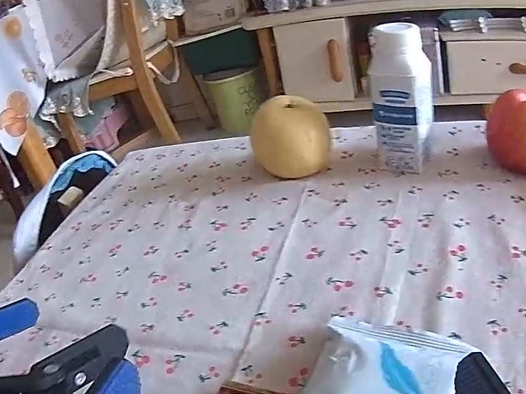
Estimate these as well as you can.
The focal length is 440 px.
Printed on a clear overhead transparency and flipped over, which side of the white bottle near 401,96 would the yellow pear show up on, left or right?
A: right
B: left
A
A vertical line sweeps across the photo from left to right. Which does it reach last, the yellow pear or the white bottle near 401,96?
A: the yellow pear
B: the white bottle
B
